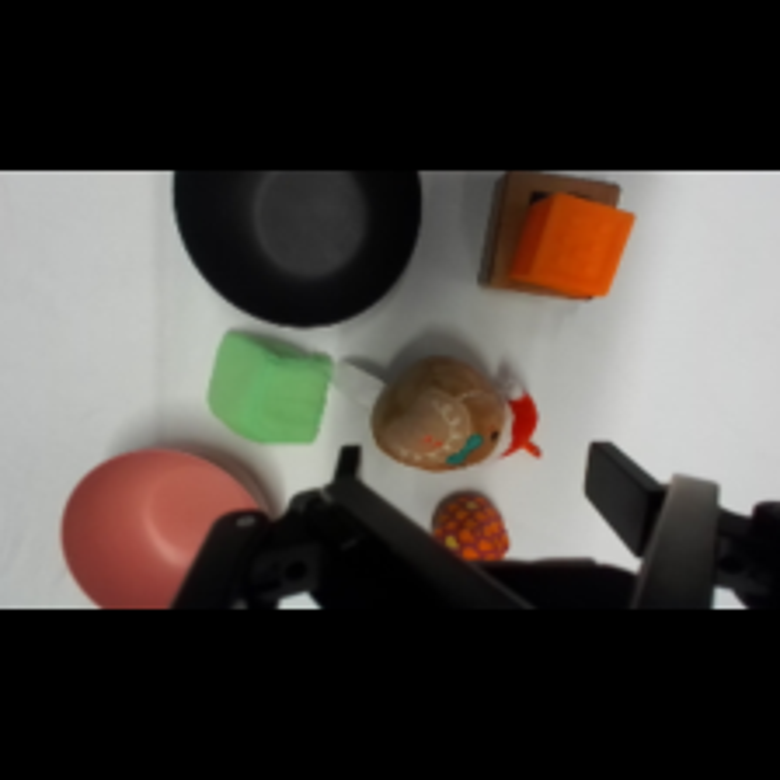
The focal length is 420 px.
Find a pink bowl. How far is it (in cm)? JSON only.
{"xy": [147, 524], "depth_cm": 40.8}
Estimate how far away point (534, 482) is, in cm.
41.3
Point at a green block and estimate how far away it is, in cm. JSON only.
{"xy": [269, 388], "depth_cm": 34.3}
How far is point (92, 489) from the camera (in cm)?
35.3
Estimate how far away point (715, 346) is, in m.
0.389
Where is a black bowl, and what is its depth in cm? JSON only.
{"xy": [297, 235], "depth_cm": 35.8}
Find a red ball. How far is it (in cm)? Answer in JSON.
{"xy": [471, 524], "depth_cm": 37.0}
